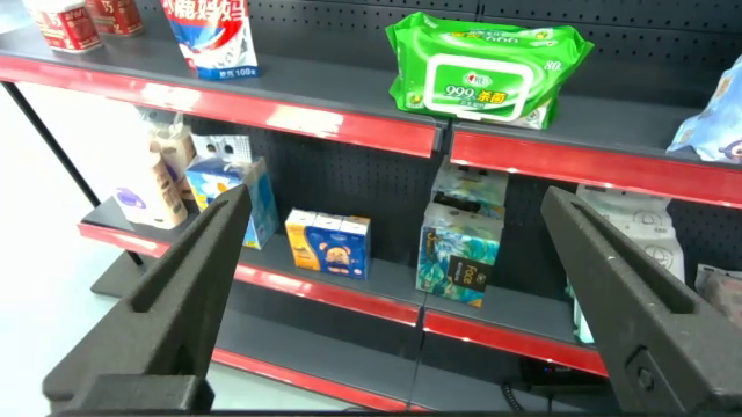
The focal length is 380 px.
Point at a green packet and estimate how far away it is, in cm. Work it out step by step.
Location: (485, 71)
Edges: (398, 62), (566, 79)
Apparent span = √((566 − 398)² + (79 − 62)²) = 169 px
Real span ≈ 18.9 cm
Depth = focal length × real span ÷ apparent span = 380 × 18.9 ÷ 169 = 42.5 cm
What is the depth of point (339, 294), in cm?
75.3
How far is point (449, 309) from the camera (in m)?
0.726
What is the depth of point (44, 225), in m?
1.475
